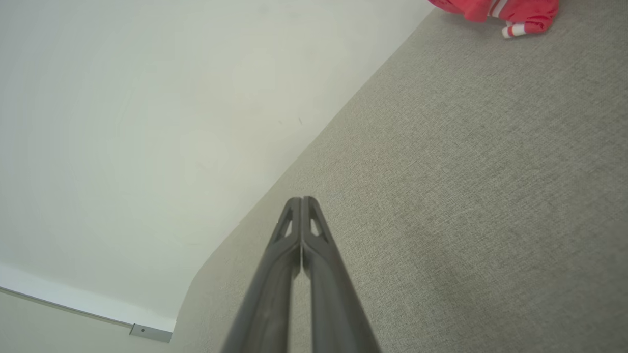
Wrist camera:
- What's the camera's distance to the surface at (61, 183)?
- 620 mm
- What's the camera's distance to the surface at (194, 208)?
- 719 mm
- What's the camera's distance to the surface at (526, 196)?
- 149 mm
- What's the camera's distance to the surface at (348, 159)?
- 342 mm
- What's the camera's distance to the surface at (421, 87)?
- 301 mm
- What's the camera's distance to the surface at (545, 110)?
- 167 mm
